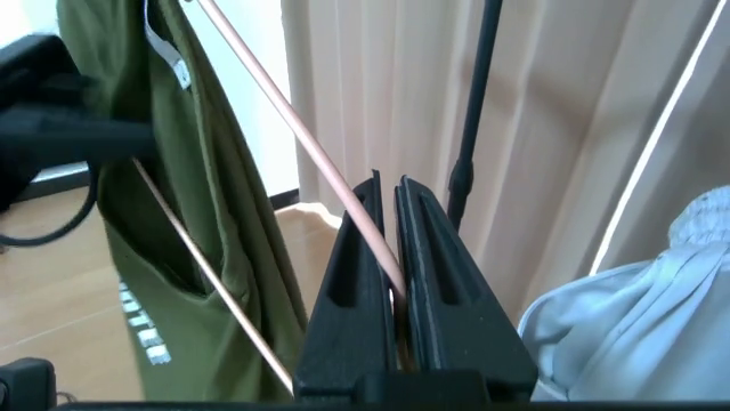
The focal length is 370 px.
Question: In three-dimensional space, how far apart are the point at [57, 265] and the point at [82, 319]?
A. 0.69 m
B. 0.39 m
Answer: B

Question: Checking: how far is the point at [114, 338] from the point at [237, 90]?
A. 1.03 m
B. 1.73 m
Answer: A

Question: If I'm looking through this camera, how far away is the point at [114, 338]?
A. 0.20 m
B. 0.37 m
C. 1.29 m
D. 0.69 m
Answer: C

Question: From where this photo was taken, how far away is the point at [237, 90]?
A. 2.72 m
B. 1.52 m
C. 4.84 m
Answer: B

Question: distance from camera to the point at [82, 319]?
A. 2.76 m
B. 0.67 m
C. 1.36 m
D. 0.33 m
Answer: C

Question: Say how far the point at [61, 299] is from the point at [276, 183].
A. 0.15 m
B. 0.97 m
C. 0.52 m
D. 0.28 m
Answer: B

